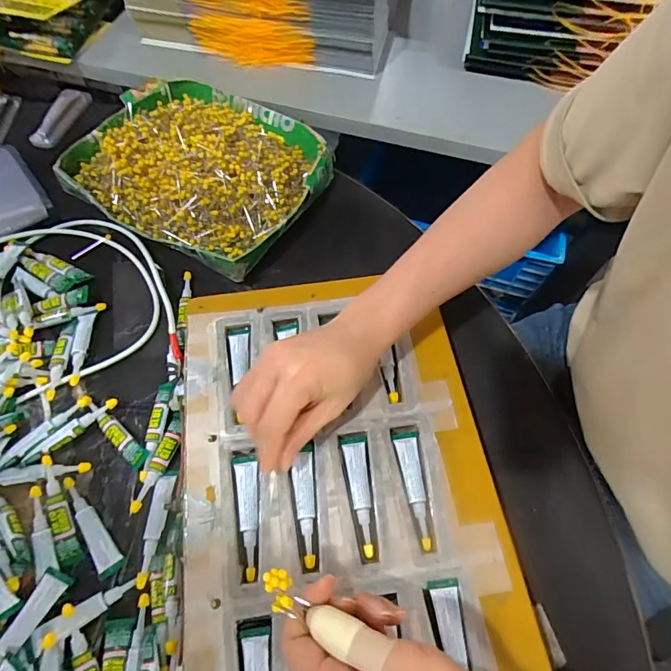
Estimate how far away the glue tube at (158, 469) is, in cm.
37.1
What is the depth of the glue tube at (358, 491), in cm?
33.6
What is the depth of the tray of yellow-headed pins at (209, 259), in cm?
52.2
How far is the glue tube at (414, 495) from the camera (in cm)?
33.8
